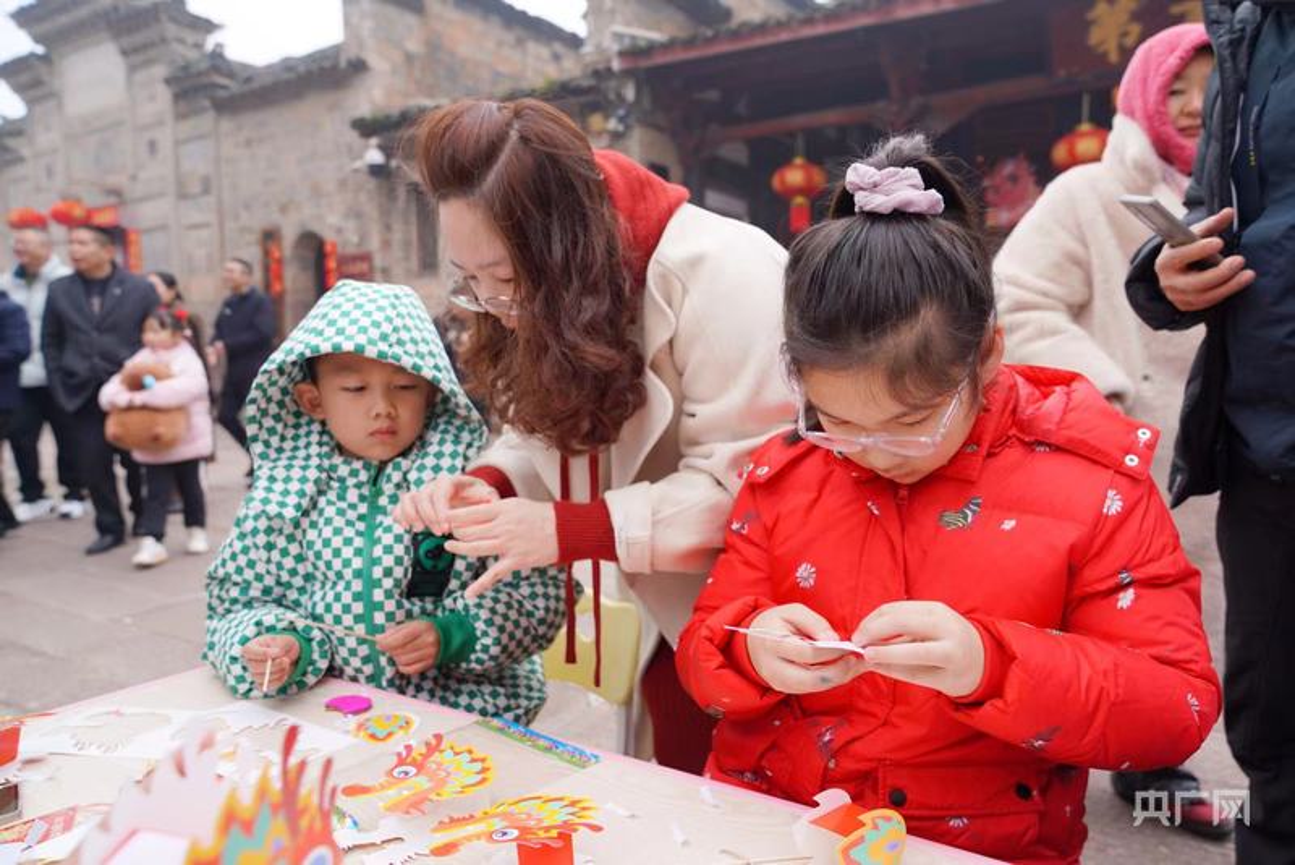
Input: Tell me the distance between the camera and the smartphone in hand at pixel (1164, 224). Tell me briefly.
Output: Looks like 1.48 m.
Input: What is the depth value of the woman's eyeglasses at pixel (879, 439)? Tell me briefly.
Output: 1.33 m or so.
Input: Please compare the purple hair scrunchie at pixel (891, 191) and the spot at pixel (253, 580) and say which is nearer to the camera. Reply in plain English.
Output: The purple hair scrunchie at pixel (891, 191), by the look of it.
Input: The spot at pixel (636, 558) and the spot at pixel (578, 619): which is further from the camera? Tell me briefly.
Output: The spot at pixel (578, 619), I'd say.
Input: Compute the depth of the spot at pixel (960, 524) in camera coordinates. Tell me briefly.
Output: I'd say 1.39 m.
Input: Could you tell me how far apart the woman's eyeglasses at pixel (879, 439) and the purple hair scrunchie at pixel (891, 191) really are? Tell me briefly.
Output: Close to 0.25 m.
